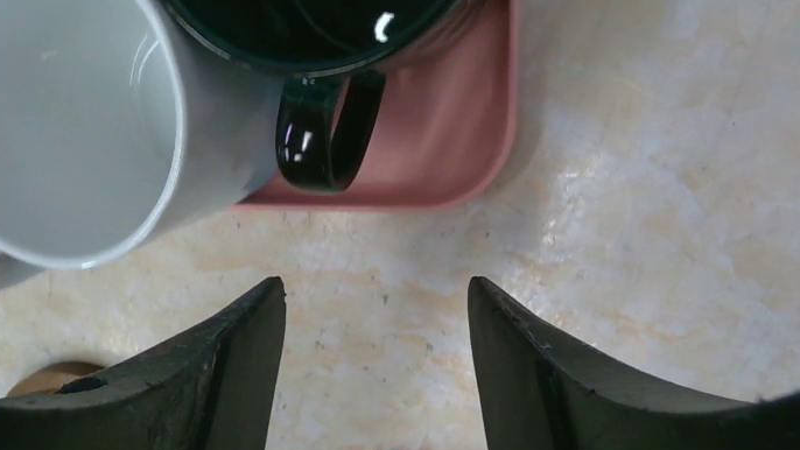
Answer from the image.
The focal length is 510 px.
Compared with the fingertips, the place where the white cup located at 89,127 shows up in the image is higher.
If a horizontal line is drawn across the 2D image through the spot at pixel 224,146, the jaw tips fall below it.
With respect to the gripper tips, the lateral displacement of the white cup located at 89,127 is 10.2 cm left.
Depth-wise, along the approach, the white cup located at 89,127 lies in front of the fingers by 5.8 cm.
